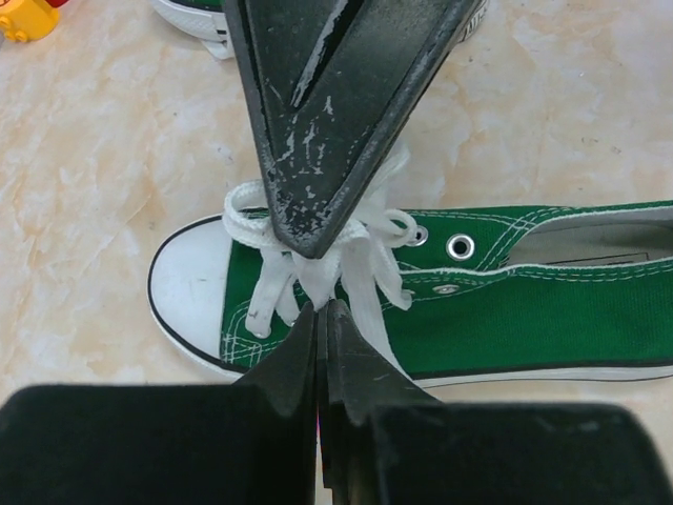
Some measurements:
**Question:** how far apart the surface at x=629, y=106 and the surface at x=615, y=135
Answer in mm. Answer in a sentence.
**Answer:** As the crow flies, the surface at x=629, y=106 to the surface at x=615, y=135 is 18 mm.

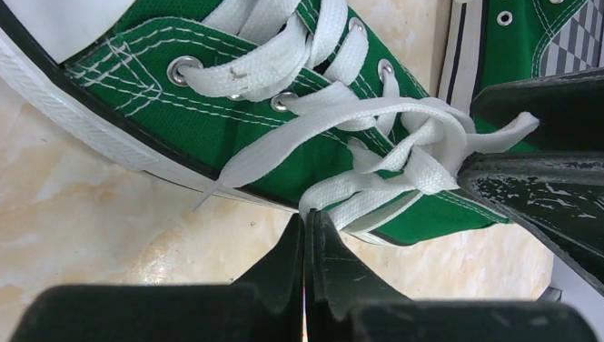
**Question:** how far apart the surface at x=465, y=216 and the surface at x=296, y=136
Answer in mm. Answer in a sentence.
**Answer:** As the crow flies, the surface at x=465, y=216 to the surface at x=296, y=136 is 120 mm.

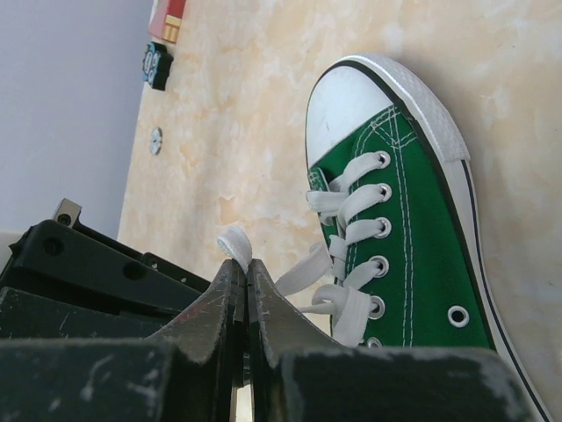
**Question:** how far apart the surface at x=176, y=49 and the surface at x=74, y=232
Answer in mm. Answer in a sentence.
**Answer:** As the crow flies, the surface at x=176, y=49 to the surface at x=74, y=232 is 418 mm.

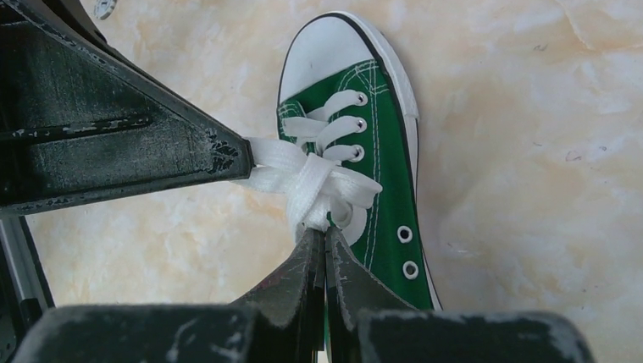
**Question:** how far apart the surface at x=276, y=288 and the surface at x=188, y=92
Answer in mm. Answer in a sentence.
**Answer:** As the crow flies, the surface at x=276, y=288 to the surface at x=188, y=92 is 303 mm.

